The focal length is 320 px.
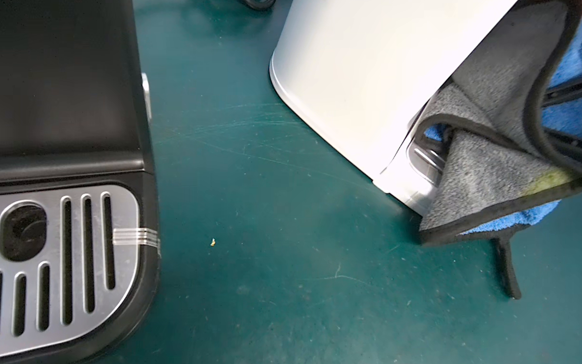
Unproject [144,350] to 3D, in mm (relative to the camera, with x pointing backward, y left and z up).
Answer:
(-153, 72, -76)

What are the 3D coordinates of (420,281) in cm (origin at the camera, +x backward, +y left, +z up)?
(-21.6, -8.3, -6.0)

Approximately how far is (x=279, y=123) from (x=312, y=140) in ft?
0.086

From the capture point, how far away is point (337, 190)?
0.223 m

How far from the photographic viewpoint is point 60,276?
14.0cm

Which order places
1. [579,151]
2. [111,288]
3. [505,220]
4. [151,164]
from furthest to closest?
[505,220] > [579,151] > [151,164] > [111,288]

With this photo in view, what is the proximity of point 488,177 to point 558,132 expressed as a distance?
48 millimetres

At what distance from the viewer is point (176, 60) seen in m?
0.223

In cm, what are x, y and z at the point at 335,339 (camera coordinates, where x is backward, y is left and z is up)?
(-18.5, -2.4, -8.3)

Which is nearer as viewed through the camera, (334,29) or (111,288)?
(111,288)

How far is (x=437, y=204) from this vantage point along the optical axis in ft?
0.710

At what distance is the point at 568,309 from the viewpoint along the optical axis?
0.247 m

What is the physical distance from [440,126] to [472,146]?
0.027 m

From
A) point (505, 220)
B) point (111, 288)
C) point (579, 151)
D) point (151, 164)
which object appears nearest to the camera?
point (111, 288)

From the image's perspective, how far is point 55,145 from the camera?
14.8 cm

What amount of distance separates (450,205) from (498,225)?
41 mm

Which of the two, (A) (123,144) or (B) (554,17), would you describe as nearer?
(A) (123,144)

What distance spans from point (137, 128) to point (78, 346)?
9.5 cm

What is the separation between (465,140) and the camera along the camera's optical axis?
0.734 ft

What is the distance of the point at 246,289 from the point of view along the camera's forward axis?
179 mm

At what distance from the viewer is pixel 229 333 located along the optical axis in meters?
0.168

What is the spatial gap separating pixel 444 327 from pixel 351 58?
6.48 inches

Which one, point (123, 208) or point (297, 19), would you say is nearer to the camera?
point (123, 208)
